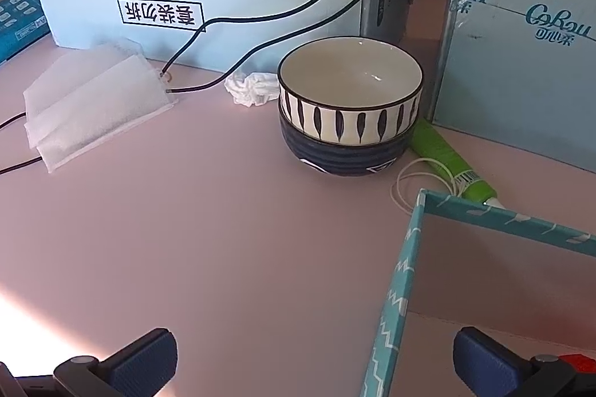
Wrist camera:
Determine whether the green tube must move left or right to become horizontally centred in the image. left
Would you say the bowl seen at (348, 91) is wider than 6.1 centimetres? yes
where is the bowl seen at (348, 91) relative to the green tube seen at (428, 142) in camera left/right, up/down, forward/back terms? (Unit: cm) 6.7 to the left, then 3.8 up, then 1.2 back
